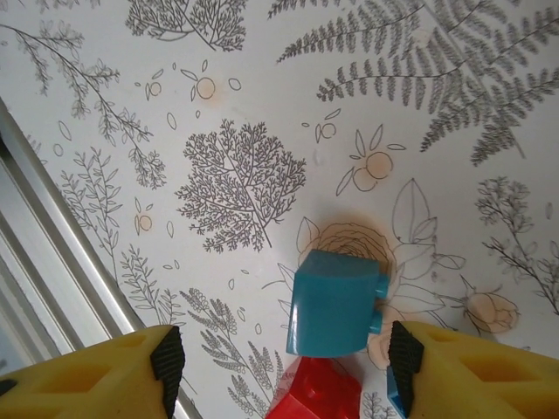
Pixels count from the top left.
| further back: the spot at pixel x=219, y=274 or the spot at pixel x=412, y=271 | The spot at pixel x=219, y=274. |
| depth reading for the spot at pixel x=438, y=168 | 13.0 cm. |
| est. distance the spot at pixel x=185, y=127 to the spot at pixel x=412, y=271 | 11.7 cm. |
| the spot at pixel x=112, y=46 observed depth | 15.9 cm. |
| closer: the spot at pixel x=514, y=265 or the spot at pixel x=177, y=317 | The spot at pixel x=514, y=265. |
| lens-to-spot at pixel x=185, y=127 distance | 15.5 cm. |
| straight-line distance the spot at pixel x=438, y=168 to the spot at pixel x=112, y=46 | 15.5 cm. |
